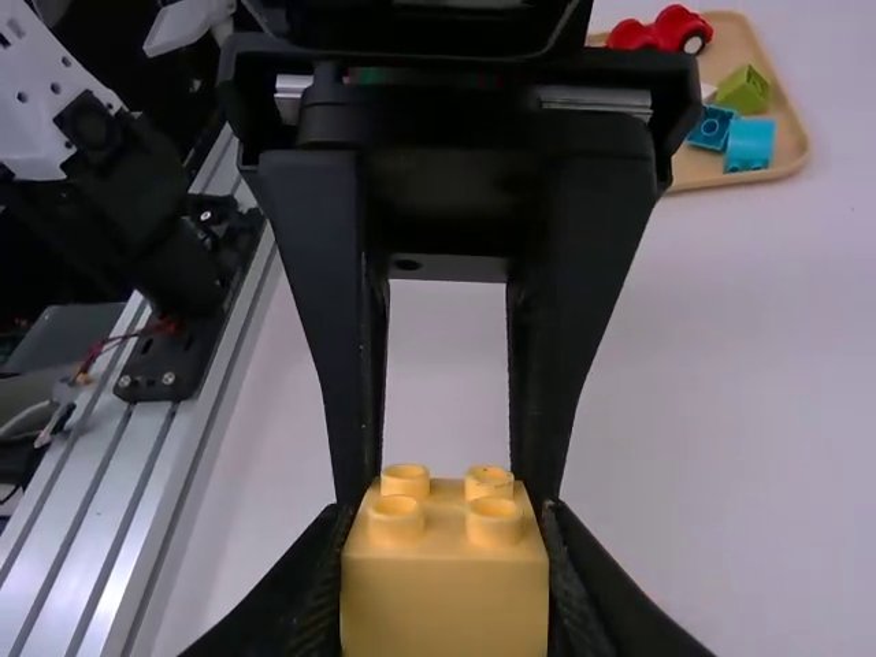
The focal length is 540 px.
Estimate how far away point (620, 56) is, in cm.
10.9
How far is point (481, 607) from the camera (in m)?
0.079
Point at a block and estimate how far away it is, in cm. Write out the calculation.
Pixel: (743, 92)
Edges: (722, 80), (769, 98)
Apparent span = √((769 - 722)² + (98 - 80)²) = 50 px
Real span ≈ 4.3 cm
Distance from the camera = focal length × real span / apparent span = 540 × 4.3 / 50 = 46.4 cm
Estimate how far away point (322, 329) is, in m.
0.103
